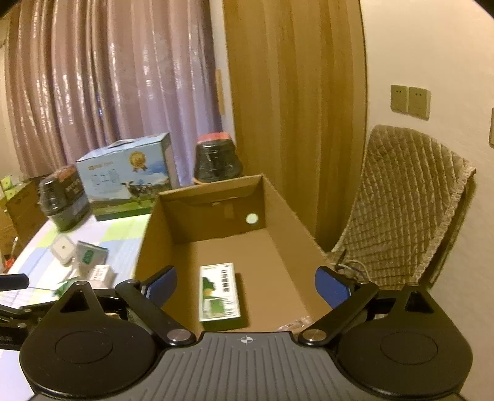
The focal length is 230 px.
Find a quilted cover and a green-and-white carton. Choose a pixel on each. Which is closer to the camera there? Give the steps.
Quilted cover: at (408, 204), depth: about 53.8 cm
Green-and-white carton: at (218, 291), depth: about 33.3 cm
Depths: 33.3 < 53.8
Answer: green-and-white carton
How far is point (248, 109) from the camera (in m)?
0.681
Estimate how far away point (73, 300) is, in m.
0.064
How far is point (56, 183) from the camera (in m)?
0.510
